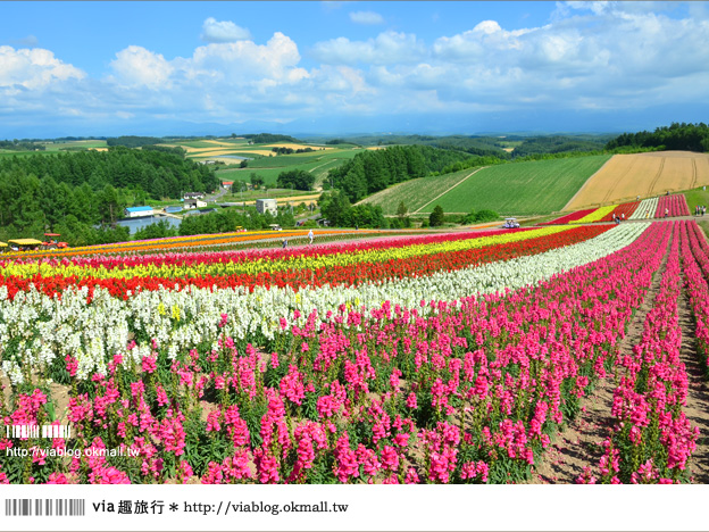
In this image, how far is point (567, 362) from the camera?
26.2 ft

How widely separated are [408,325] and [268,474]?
270 inches

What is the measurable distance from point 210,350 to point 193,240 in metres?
31.5

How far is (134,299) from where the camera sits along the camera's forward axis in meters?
13.1

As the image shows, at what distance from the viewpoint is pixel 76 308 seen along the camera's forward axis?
11.9 metres

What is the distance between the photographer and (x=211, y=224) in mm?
62139

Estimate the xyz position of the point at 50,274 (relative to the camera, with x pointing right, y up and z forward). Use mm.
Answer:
(-11110, -313, 17386)

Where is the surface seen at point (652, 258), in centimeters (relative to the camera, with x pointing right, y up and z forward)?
(1490, 37, 2338)

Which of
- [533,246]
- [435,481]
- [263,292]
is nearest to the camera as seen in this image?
[435,481]

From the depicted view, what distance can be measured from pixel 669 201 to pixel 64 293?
7439cm

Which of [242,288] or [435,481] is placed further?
[242,288]

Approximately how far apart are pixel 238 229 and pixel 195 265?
41.2 meters

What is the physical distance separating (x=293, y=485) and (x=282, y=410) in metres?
1.52

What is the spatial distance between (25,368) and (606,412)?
936 cm

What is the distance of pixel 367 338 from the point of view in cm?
1004

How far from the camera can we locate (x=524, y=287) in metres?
16.1

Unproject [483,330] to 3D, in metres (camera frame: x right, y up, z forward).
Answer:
(2.92, -1.45, 10.64)

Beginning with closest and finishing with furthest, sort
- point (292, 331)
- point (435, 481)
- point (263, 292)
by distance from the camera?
point (435, 481), point (292, 331), point (263, 292)

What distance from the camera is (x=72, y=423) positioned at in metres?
6.12

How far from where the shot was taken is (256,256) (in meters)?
24.6

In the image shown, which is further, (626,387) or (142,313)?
(142,313)

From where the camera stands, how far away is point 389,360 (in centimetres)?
906

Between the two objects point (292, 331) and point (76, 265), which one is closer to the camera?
point (292, 331)
